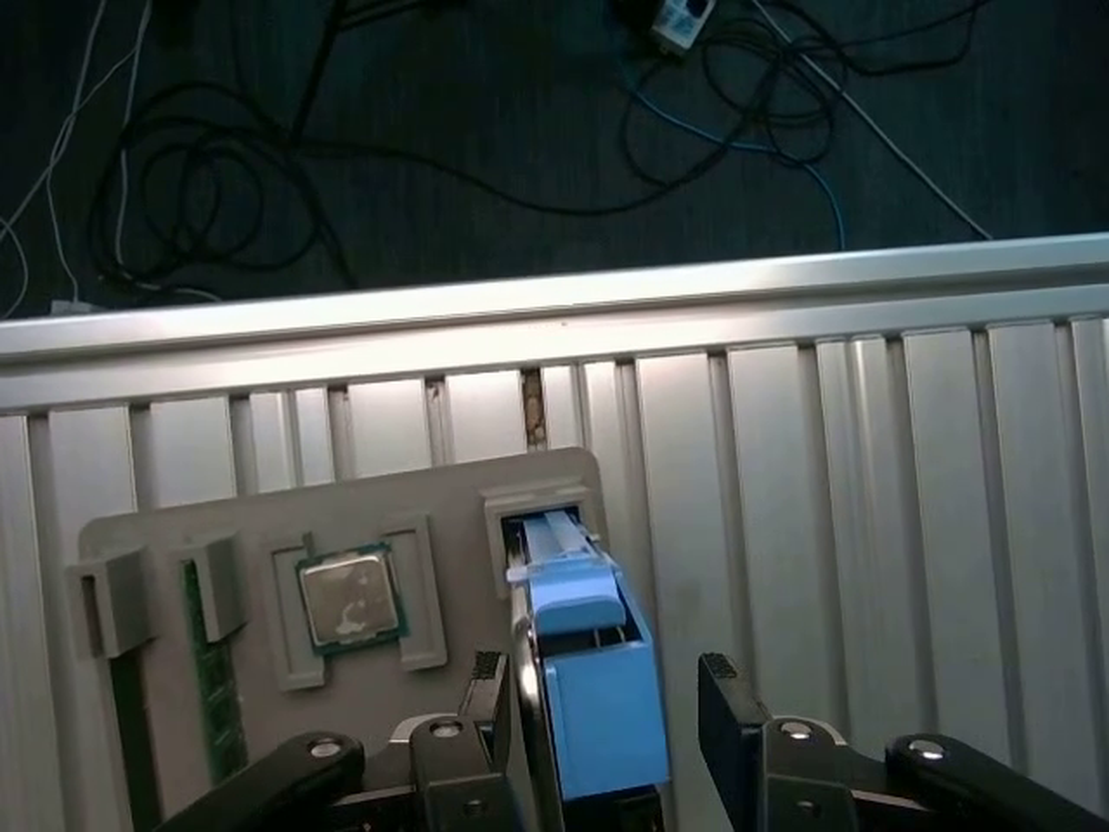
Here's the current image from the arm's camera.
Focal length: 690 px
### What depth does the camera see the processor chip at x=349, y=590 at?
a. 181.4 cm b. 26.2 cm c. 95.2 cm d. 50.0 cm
b

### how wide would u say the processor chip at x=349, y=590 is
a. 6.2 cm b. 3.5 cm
b

